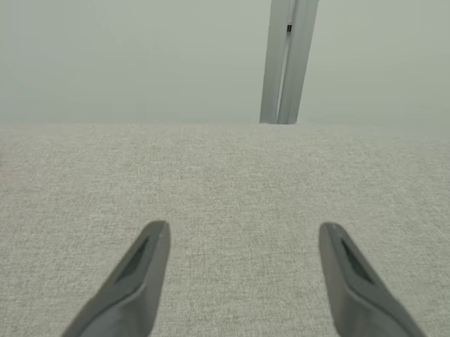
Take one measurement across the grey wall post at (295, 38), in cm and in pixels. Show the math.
True size ≈ 7.7 cm
Opposite edges: (268, 35), (311, 40)
Size in pixels = √((311 - 268)² + (40 - 35)²) = 43 px
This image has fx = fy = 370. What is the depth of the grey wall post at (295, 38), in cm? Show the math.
Distance = focal length · true size / size in pixels = 370 · 7.7 / 43 = 66.3 cm
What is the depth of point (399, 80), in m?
0.706
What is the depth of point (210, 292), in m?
0.204
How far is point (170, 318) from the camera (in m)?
0.190
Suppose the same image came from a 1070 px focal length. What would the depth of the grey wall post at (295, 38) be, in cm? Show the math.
Distance = focal length · true size / size in pixels = 1070 · 7.7 / 43 = 191.6 cm
